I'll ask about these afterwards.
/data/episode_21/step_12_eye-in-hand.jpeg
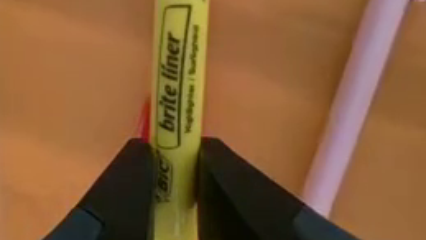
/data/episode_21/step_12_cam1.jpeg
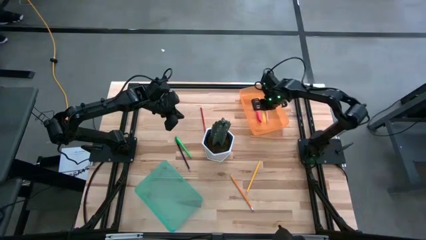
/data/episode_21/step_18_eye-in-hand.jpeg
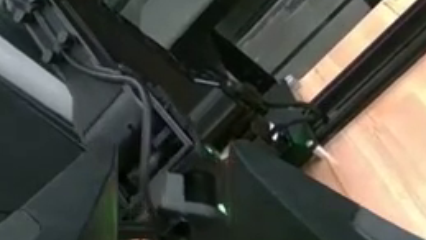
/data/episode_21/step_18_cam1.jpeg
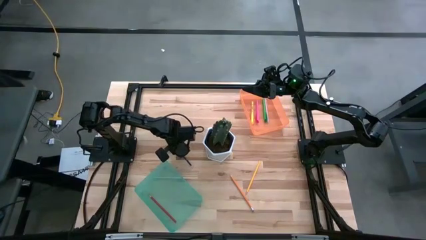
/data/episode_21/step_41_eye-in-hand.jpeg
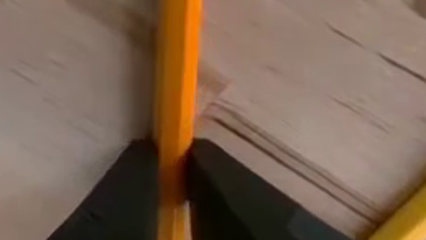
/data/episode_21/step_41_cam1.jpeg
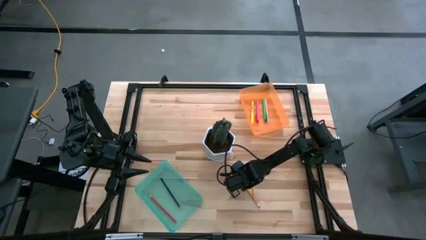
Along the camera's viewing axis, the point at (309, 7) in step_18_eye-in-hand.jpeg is 3.46 meters out.
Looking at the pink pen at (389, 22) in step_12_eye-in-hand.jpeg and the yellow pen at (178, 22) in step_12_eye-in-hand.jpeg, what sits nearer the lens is the yellow pen.
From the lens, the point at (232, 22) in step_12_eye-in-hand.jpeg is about 0.16 meters away.
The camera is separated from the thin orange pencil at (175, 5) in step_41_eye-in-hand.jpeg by 0.09 meters.
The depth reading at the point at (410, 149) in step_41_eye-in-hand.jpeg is 0.12 meters.
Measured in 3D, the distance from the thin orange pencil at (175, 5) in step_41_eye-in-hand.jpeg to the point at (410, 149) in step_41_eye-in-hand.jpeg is 0.06 meters.
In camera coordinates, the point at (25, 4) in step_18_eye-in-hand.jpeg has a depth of 0.51 meters.
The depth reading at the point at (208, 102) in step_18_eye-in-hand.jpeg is 0.69 meters.
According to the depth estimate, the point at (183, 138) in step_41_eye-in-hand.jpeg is 0.10 meters from the camera.
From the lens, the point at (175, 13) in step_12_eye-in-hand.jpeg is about 0.09 meters away.
